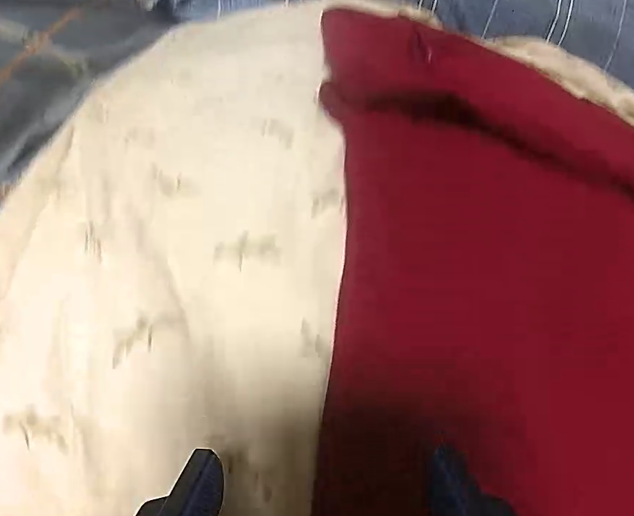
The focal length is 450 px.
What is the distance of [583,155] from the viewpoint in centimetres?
24.2

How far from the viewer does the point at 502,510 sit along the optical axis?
3.00 inches

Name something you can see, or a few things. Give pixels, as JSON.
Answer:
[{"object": "red garment", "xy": [557, 311]}, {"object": "cream leaf-print cushion", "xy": [144, 282]}]

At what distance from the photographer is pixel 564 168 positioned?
0.799 ft

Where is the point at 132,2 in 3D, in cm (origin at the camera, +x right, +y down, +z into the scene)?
(-18.0, -26.6, 37.1)

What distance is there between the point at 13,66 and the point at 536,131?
348 millimetres

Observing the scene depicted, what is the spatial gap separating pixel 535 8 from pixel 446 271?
0.442m

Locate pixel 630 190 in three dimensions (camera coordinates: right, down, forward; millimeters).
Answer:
(201, -54, 238)

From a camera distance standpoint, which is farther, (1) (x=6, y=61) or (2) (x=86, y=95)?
(2) (x=86, y=95)

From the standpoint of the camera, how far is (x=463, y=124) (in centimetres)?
25.7

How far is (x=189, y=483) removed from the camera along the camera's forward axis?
90mm

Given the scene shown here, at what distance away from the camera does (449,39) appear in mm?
284

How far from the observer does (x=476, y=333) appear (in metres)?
0.171

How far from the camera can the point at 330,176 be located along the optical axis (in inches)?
9.65

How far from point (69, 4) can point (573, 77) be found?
518mm

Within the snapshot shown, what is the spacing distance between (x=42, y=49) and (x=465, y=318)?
0.339m
